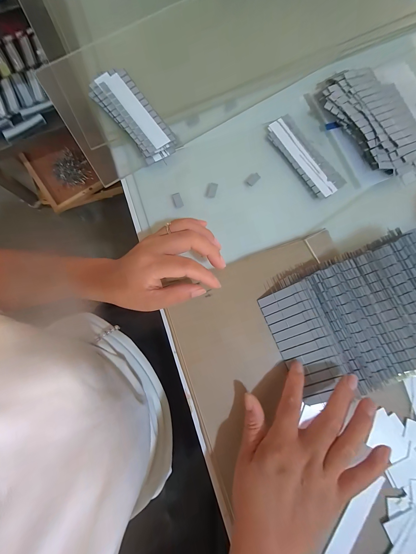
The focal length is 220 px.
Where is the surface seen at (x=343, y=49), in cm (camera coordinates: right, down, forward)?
(20.2, -33.8, 33.2)

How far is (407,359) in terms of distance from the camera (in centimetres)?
23.0

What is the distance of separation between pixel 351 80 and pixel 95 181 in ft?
3.045

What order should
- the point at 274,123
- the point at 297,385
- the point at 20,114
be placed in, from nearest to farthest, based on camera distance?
the point at 297,385
the point at 274,123
the point at 20,114

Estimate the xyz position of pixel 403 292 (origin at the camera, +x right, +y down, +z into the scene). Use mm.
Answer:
(205, 16, 234)

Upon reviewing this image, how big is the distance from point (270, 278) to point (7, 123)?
3.204 feet

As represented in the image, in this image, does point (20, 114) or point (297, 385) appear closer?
point (297, 385)

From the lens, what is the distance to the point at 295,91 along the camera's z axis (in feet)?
1.067

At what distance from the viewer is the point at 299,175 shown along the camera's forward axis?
298 mm

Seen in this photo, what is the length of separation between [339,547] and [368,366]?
180 mm

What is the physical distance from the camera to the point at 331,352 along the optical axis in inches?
9.36

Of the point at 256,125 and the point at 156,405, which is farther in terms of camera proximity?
the point at 156,405

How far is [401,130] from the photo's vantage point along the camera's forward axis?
289 mm

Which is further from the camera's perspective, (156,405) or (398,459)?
(156,405)

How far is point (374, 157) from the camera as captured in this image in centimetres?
28.8

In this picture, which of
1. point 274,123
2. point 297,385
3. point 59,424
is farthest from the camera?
point 274,123

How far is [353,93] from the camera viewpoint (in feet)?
0.990

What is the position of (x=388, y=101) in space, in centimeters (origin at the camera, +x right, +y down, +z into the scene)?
(24.2, -23.5, 29.9)

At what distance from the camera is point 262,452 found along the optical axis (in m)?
0.202

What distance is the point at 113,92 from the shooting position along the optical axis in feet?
0.971

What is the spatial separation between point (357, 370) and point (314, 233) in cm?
16.2

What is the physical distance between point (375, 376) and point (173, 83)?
0.629 m

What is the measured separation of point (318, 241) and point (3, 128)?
100.6 centimetres
